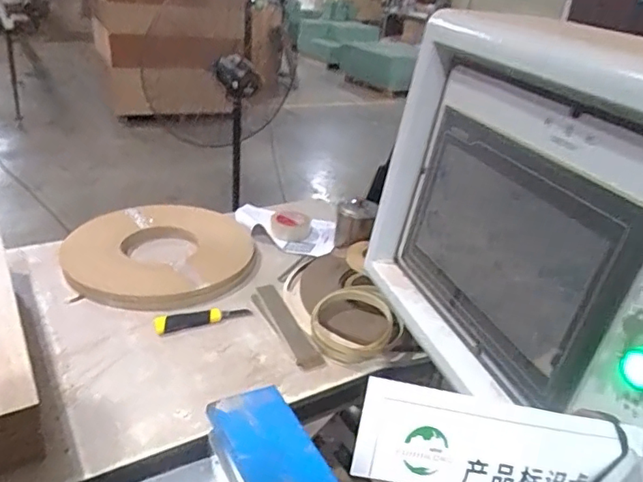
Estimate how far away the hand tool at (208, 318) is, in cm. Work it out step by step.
Opposite edges: (154, 330), (250, 310)
Physical size across the line of sight ≈ 19.1 cm
Size in pixels = √((250 - 154)² + (330 - 310)²) = 98 px
Focal length ≈ 520 px
Depth = focal length × physical size / size in pixels = 520 × 19.1 / 98 = 101.3 cm
